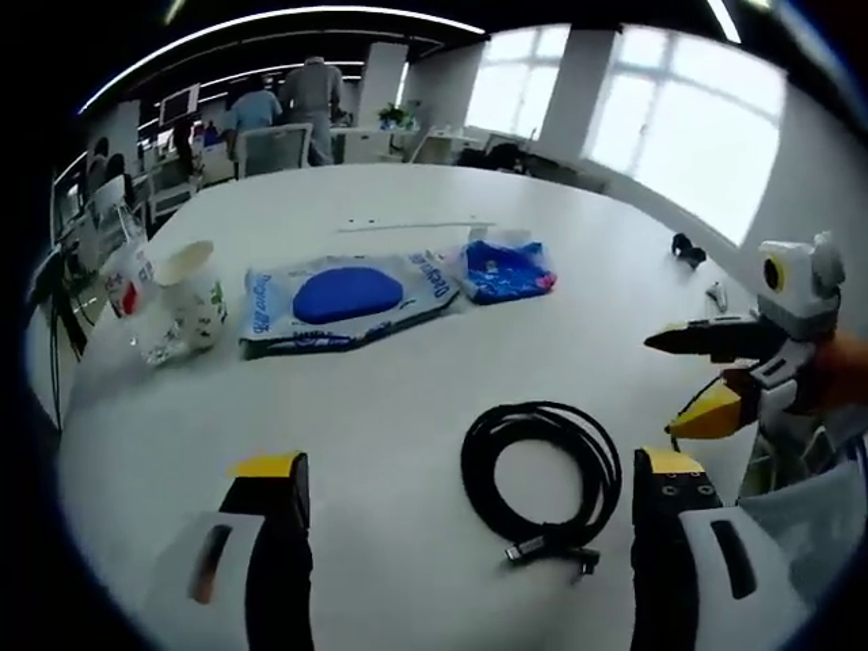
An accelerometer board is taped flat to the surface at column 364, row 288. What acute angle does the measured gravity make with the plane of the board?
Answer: 87 deg
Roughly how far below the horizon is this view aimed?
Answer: 41 deg
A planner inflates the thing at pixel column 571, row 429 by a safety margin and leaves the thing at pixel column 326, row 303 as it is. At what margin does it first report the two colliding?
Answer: 105 mm
